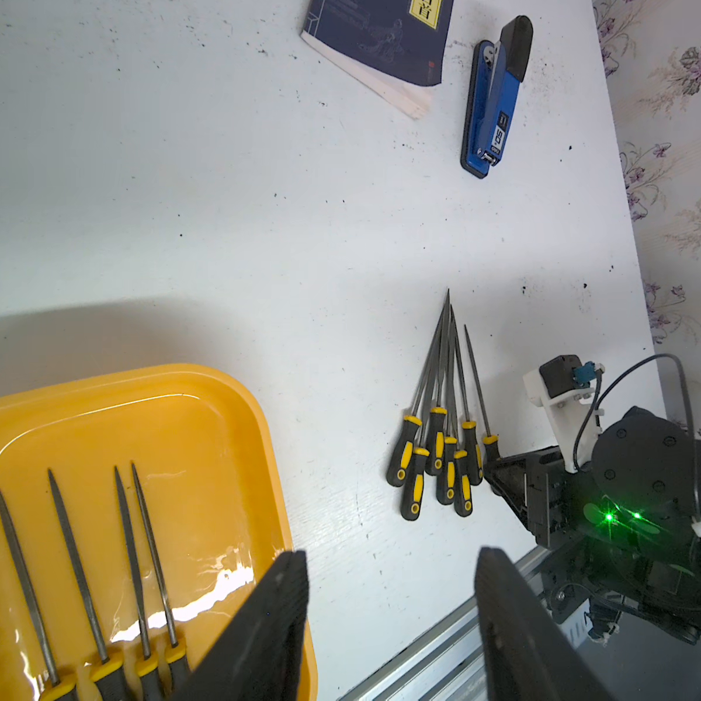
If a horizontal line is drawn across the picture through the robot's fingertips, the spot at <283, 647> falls below it.
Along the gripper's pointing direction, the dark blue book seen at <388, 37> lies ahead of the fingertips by 399mm.
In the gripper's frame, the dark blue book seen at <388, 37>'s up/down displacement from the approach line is 165mm up.
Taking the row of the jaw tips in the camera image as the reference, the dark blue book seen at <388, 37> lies above it.
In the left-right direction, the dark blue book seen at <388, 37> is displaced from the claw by 6mm to the left.
